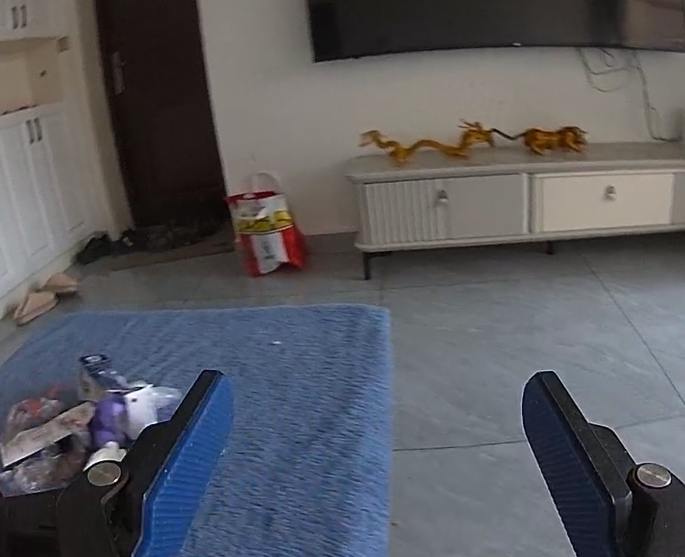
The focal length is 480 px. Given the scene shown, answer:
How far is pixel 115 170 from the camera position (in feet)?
8.812

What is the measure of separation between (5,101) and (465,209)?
8.467ft

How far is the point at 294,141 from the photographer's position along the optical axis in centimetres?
188.7

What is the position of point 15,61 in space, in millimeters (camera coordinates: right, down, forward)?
(-1993, -1247, 2136)

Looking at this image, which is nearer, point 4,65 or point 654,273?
point 654,273

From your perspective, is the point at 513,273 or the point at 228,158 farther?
the point at 228,158

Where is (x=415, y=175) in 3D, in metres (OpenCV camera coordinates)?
(0.246, -0.350, 1.587)

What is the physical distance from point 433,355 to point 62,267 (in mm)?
2171

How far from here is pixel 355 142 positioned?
72.45 inches

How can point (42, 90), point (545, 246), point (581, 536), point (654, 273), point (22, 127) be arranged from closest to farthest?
1. point (581, 536)
2. point (654, 273)
3. point (545, 246)
4. point (22, 127)
5. point (42, 90)

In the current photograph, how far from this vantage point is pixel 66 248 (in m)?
2.417

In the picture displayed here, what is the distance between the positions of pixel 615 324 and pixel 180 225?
2225 mm

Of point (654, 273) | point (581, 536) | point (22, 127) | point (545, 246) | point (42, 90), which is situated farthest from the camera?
point (42, 90)

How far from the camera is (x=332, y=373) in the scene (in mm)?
512

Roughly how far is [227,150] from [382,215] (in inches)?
30.73

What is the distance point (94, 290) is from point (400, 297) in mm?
1468

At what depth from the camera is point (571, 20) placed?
1.461m

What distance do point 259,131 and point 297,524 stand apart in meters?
1.782

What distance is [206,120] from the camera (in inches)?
99.98

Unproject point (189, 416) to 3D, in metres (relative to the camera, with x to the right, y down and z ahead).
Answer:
(-0.033, 0.030, 0.096)

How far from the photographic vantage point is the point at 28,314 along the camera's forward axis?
1.864 m

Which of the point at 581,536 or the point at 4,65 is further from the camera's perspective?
the point at 4,65

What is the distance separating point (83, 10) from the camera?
222.0 centimetres
